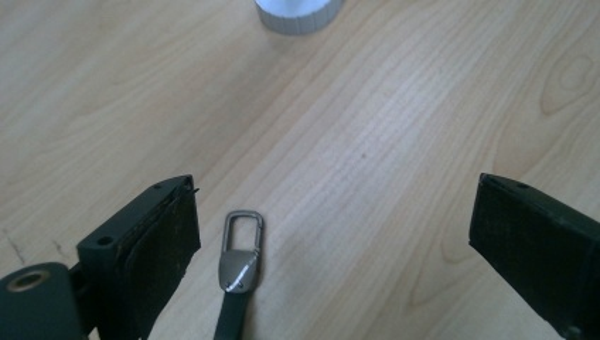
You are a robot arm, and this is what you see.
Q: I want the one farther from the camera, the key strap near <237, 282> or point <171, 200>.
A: the key strap near <237, 282>
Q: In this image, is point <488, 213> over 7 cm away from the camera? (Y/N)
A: Y
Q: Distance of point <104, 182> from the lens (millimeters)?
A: 192 mm
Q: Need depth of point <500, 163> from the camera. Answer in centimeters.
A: 16.4 cm
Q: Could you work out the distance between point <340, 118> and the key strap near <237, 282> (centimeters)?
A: 10.8 cm
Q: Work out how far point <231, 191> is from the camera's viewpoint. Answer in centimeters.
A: 17.9 cm
